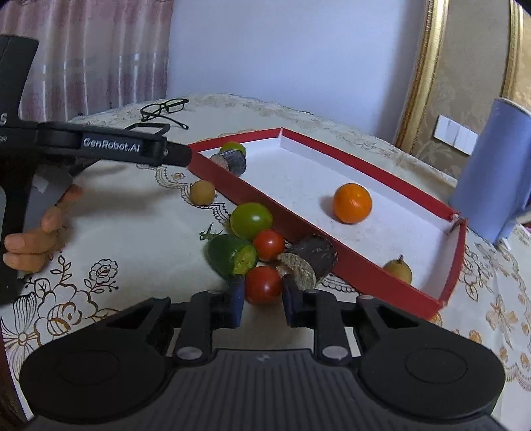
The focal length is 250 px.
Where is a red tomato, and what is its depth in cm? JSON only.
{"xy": [268, 244], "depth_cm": 18.3}
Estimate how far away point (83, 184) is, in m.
0.250
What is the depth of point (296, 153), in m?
0.395
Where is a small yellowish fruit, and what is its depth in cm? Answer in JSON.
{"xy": [398, 269], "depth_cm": 17.2}
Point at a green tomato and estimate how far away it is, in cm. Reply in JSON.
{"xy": [251, 220], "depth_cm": 20.0}
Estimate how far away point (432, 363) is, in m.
0.044
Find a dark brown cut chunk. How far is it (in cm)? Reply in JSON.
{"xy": [306, 262], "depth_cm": 16.1}
